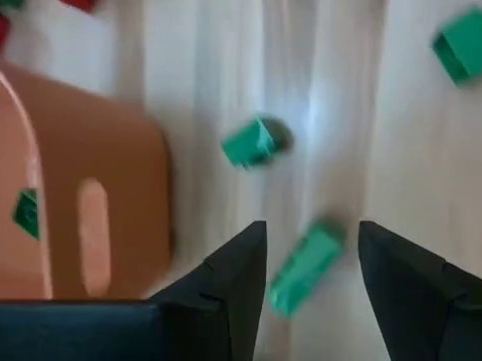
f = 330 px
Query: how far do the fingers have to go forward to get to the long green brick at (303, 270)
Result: 8.1 centimeters
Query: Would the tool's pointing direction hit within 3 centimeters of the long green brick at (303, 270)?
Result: no
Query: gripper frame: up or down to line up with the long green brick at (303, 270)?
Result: down
